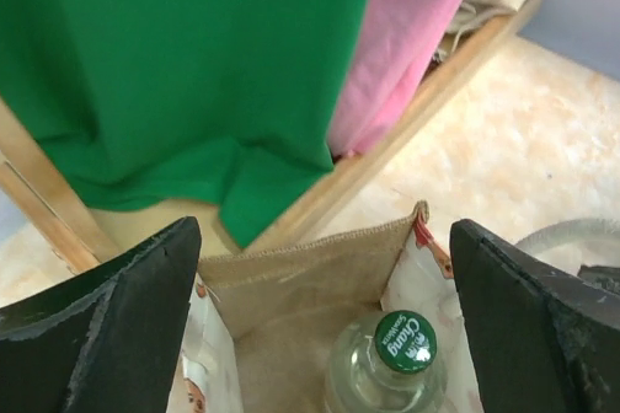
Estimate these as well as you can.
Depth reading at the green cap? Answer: About 20.2 cm from the camera.
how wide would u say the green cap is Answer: It measures about 2.6 cm.
